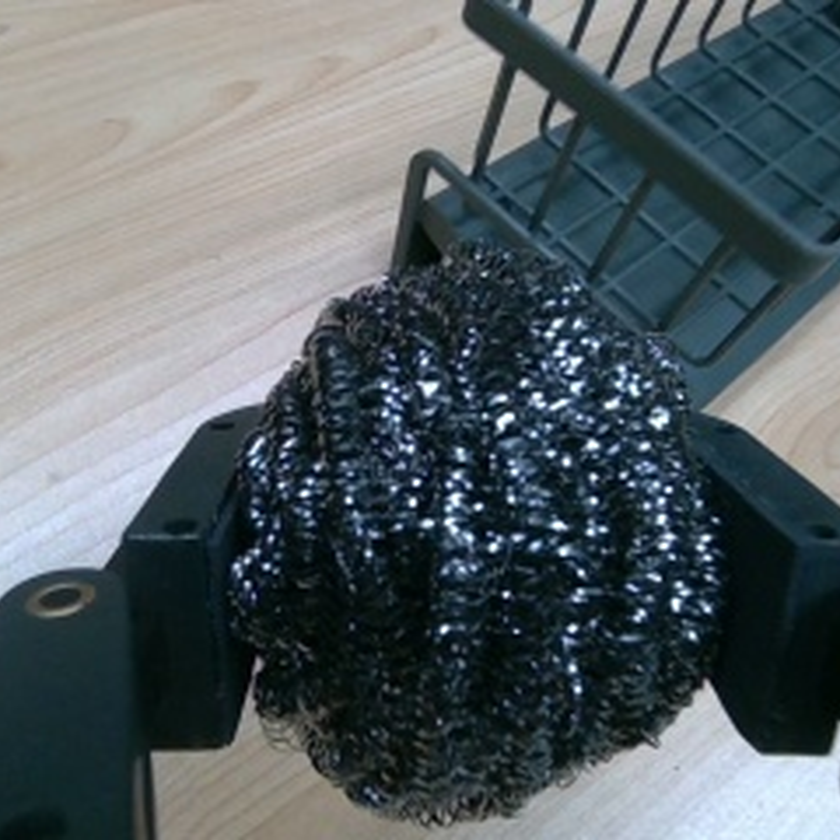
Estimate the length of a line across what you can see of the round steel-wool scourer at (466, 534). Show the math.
True size ≈ 5.0 cm
Opposite edges: (229, 588), (700, 482)
Size in pixels = √((700 - 229)² + (588 - 482)²) = 483 px
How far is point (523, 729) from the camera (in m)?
0.07
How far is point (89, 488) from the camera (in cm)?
19.8
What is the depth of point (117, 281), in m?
0.23
